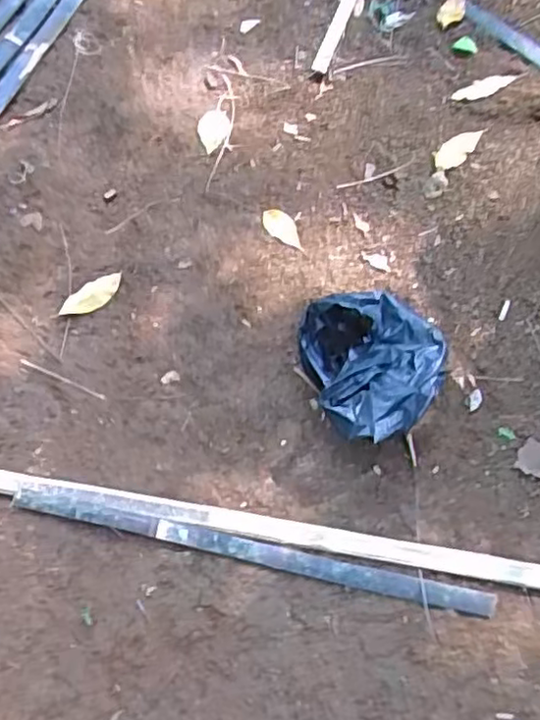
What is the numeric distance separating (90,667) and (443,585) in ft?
1.390

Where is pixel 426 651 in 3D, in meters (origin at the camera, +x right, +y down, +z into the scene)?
(0.180, 0.338, 0.783)

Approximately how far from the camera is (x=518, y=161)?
3.461 feet

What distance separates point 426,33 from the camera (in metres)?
1.199

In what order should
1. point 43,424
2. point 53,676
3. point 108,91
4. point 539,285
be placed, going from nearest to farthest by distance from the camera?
point 53,676, point 43,424, point 539,285, point 108,91

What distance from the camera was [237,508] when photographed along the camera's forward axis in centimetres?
83.4

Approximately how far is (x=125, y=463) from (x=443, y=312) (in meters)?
0.489

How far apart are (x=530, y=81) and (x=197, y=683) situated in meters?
1.034

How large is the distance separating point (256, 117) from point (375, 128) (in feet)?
0.650

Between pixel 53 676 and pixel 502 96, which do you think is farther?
pixel 502 96

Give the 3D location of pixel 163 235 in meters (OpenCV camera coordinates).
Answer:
(-0.163, -0.189, 1.016)

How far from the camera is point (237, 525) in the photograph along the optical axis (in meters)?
0.821

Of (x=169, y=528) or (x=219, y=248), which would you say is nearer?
(x=169, y=528)

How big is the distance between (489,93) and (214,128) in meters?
0.456

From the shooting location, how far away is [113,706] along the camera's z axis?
2.446 feet

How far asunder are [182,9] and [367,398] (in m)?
0.835

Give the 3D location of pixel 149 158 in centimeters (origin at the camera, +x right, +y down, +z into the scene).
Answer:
(-19.5, -32.6, 107.7)

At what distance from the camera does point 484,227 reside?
102.3 centimetres

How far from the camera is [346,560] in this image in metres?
0.808

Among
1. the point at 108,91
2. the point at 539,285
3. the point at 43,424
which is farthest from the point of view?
the point at 108,91

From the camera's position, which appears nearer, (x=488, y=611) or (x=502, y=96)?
(x=488, y=611)

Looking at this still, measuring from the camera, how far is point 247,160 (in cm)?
108.6

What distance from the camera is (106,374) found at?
2.986ft
